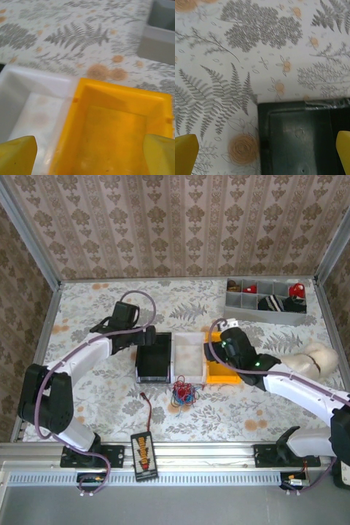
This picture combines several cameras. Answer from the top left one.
* **the orange bin seen at (116, 138) distance along gripper axis:** 10.2 centimeters
* **the orange bin seen at (116, 138) sideways correction:** 4.6 centimeters right
* **TCP to the white bin seen at (24, 105) along tool axis:** 15.3 centimeters
